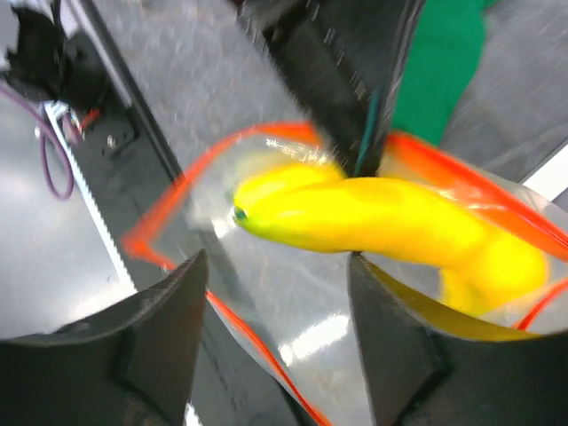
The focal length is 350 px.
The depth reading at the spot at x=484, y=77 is 36.6 cm.
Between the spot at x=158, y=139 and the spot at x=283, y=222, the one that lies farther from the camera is the spot at x=158, y=139.
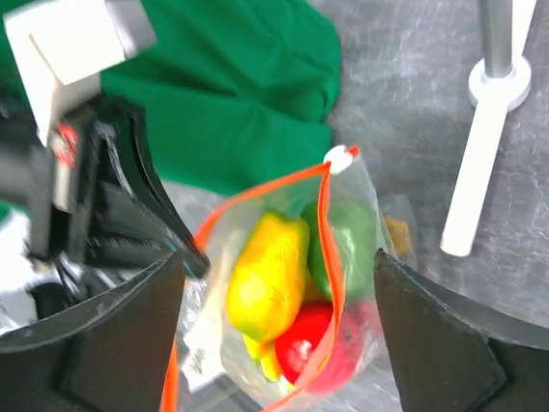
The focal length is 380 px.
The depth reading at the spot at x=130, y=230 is 24.0 cm.
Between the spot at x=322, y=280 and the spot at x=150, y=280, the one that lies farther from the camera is the spot at x=322, y=280.
